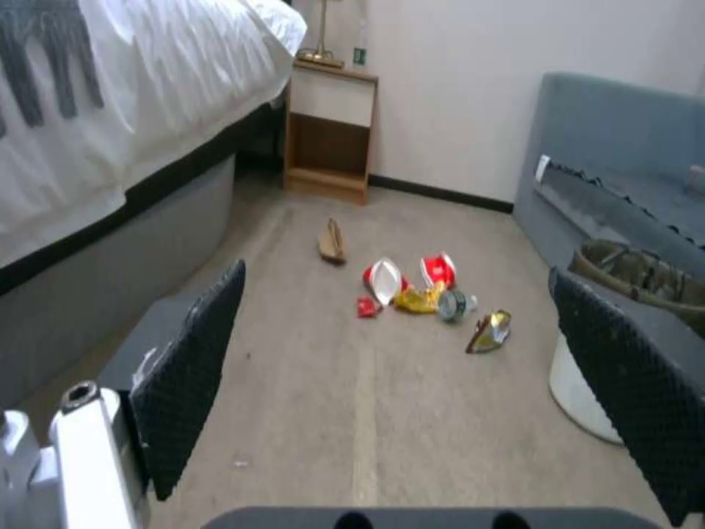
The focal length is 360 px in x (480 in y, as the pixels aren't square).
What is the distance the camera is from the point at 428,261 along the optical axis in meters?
1.217

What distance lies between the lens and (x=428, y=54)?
68.58 inches

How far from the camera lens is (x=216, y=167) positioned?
109.8cm

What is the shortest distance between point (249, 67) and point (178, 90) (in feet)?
1.406

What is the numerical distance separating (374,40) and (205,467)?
1623 millimetres

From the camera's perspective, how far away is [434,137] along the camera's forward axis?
187.2 centimetres

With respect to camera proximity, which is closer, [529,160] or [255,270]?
[255,270]

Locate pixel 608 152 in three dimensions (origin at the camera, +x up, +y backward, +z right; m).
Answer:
(0.407, -1.657, 1.194)

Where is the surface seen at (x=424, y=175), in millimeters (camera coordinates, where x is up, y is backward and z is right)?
(376, -1942, 394)

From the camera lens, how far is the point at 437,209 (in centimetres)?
180.9

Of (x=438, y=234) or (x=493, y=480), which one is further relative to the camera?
(x=438, y=234)

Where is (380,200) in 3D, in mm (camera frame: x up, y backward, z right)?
(249, -1761, 141)

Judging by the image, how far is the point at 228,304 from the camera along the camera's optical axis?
11.4cm

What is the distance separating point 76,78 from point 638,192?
147.6 centimetres

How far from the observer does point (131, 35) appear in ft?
1.890

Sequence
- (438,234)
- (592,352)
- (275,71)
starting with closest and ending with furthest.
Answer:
(592,352) < (275,71) < (438,234)

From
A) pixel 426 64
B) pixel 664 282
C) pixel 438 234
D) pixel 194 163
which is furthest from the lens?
pixel 426 64

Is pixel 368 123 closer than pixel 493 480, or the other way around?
pixel 493 480

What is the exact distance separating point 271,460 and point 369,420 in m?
0.192

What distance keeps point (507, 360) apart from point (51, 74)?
0.966m

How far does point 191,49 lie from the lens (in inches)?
30.37

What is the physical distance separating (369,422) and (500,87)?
1.577 meters

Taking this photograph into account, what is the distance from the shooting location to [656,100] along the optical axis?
1.590 m
